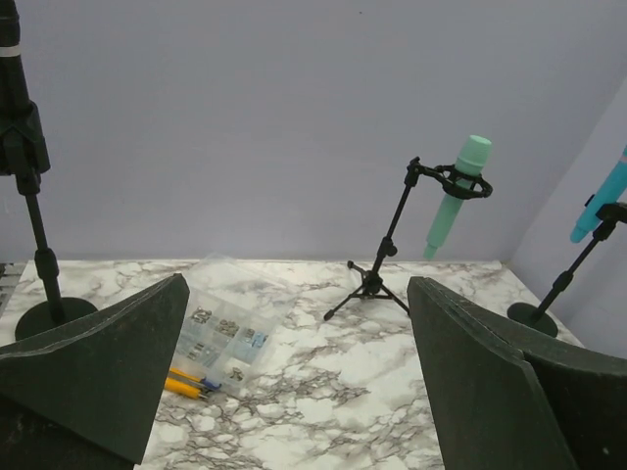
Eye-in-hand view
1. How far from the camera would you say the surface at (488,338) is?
0.087 metres
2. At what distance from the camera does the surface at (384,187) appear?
0.810 metres
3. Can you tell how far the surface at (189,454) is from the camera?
0.480 metres
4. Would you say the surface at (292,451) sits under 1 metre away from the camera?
Yes
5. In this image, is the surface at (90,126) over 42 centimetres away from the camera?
Yes
